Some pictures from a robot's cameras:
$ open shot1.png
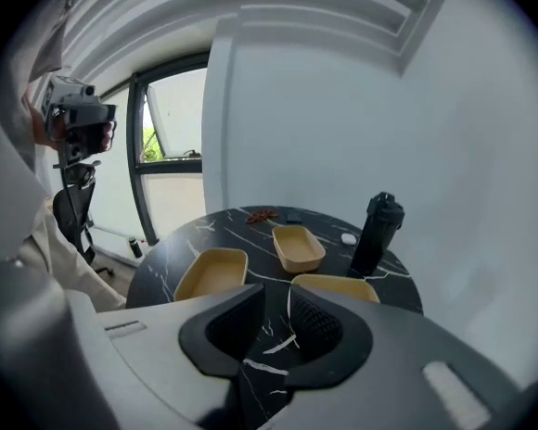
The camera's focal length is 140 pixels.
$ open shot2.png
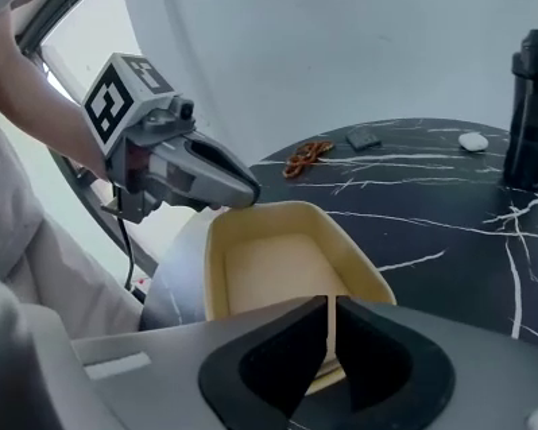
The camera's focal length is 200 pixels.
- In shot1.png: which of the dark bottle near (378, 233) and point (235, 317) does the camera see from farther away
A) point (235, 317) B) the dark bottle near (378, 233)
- B)
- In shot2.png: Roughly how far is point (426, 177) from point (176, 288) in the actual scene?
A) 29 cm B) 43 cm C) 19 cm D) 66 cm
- B)
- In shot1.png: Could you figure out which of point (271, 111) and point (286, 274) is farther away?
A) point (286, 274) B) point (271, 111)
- B)
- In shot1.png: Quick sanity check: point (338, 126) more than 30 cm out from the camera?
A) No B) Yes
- B)
